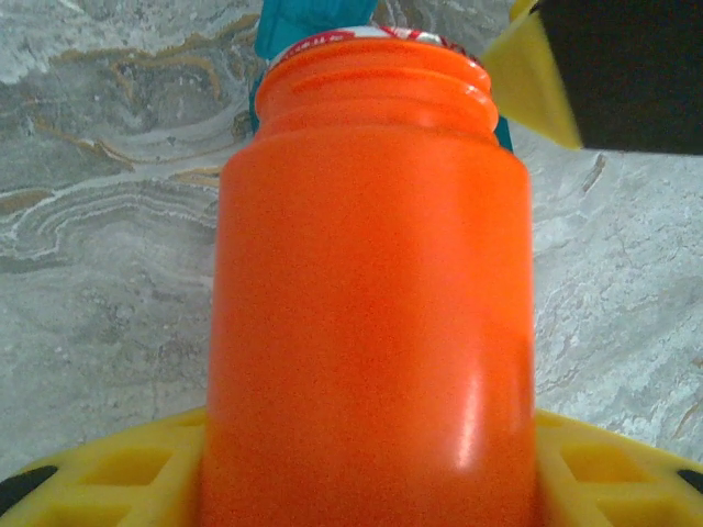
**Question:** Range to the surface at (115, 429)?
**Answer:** 117 mm

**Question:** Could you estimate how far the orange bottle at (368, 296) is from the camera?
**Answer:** 54 mm

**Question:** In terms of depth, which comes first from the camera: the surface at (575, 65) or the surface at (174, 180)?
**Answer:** the surface at (575, 65)

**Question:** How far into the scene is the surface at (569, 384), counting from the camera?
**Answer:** 183 mm

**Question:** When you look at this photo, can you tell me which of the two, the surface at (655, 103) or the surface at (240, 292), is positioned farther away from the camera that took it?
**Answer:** the surface at (655, 103)

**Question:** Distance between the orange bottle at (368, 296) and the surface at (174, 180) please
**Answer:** 97 mm

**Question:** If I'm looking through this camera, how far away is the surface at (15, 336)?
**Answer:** 110 mm

